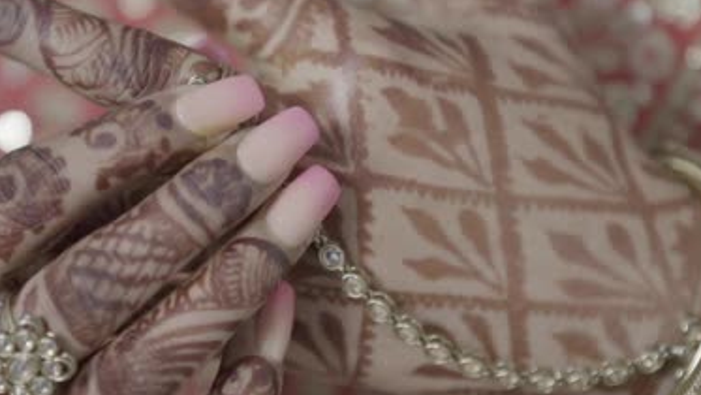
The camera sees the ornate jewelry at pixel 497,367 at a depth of 0.41 m.
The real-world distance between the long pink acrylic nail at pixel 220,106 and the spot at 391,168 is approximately 0.05 m.
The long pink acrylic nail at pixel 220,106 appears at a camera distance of 0.37 m.
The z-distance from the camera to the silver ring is 0.37 m.
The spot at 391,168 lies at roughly 0.40 m from the camera.
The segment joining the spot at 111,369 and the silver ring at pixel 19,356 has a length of 0.02 m.
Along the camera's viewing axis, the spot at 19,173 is 0.37 m out.
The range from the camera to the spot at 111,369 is 0.37 m.
